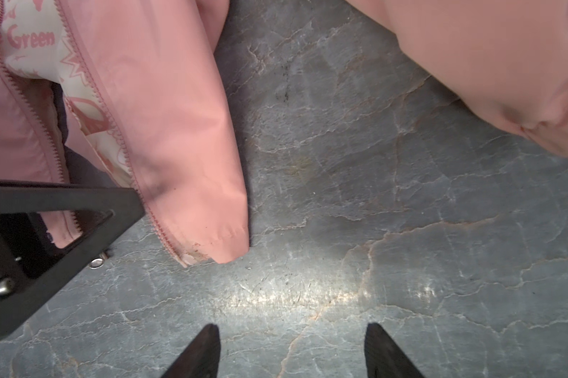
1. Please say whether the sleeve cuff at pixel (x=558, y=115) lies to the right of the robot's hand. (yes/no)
Yes.
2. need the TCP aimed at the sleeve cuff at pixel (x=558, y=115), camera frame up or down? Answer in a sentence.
Shift up.
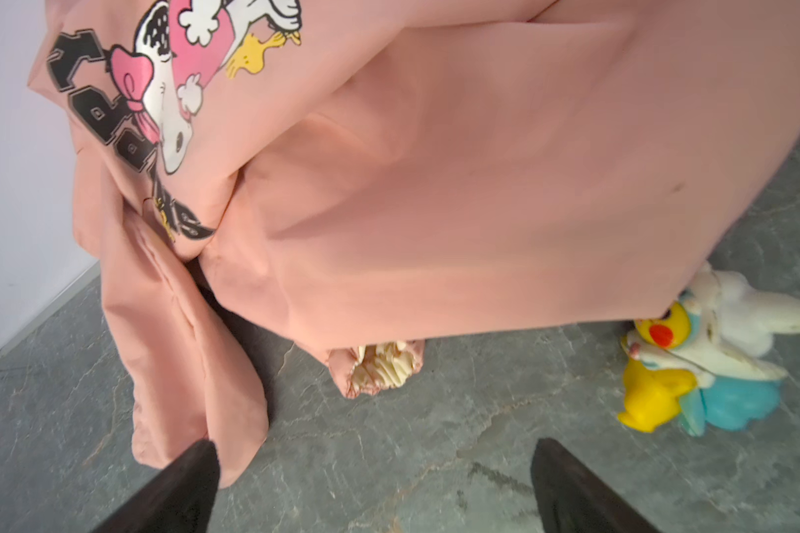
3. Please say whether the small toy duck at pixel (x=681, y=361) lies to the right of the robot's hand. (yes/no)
Yes.
